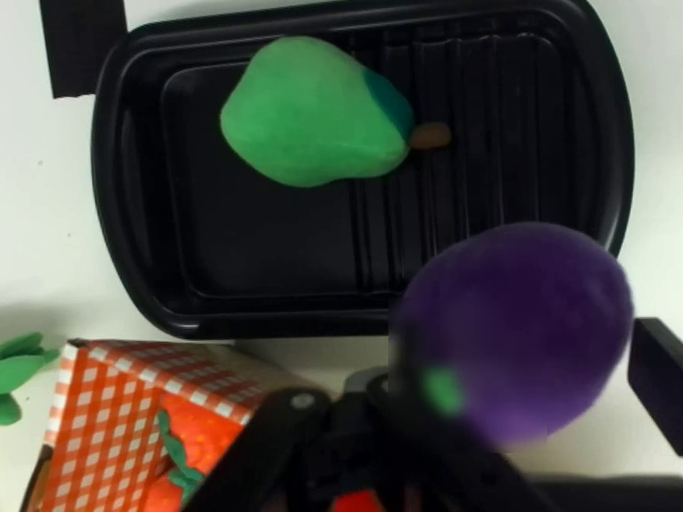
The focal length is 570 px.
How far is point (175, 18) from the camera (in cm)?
28.9
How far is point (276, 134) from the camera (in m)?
0.230
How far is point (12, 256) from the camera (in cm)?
32.5
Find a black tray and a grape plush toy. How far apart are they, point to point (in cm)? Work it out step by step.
Black tray: at (269, 251), depth ≈ 30.0 cm
Grape plush toy: at (534, 305), depth ≈ 14.1 cm
Gap across the image ≈ 10.9 cm
Depth gap = 30.0 − 14.1 = 15.9 cm
Total distance = √(gap across the image² + depth gap²) = √(10.9² + 15.9²) = 19.3 cm
